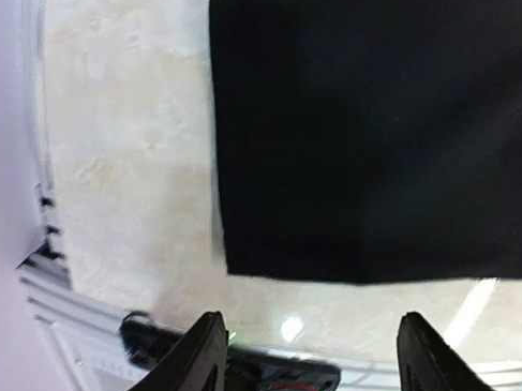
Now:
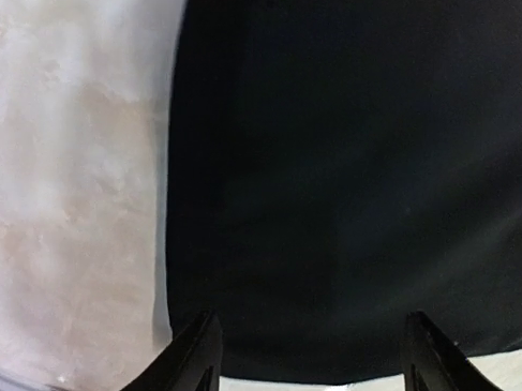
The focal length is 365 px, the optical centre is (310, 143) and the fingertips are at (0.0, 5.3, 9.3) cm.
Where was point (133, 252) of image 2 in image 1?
[194, 167]
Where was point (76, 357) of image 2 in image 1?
[151, 273]
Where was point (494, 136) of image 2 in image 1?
[467, 53]
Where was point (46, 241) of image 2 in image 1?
[131, 167]
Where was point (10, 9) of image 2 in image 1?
[100, 6]
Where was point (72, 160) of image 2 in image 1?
[149, 101]
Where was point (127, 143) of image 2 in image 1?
[186, 84]
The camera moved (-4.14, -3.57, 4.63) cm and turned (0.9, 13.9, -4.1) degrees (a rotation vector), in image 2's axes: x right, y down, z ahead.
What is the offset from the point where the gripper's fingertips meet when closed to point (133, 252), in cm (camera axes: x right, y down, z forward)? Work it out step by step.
In image 1: (194, 167)
Lens distortion: too large to triangulate
Depth by eye ≈ 13.9 cm
Right of the camera ≈ -7.6 cm
Down from the camera ≈ 4.7 cm
Offset = (right, down, depth) - fingertips = (-7.6, 4.7, 13.9) - (0.0, 5.3, 9.3) = (-7.6, -0.6, 4.6) cm
Would closing now pinch that exact spot? no
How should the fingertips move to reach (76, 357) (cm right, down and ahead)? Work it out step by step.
In image 1: (151, 273)
Lens distortion: too large to triangulate
Depth by eye ≈ 16.0 cm
Right of the camera ≈ -13.9 cm
Down from the camera ≈ 12.7 cm
Offset = (right, down, depth) - fingertips = (-13.9, 12.7, 16.0) - (0.0, 5.3, 9.3) = (-13.9, 7.4, 6.7) cm
Would closing now pinch that exact spot? no
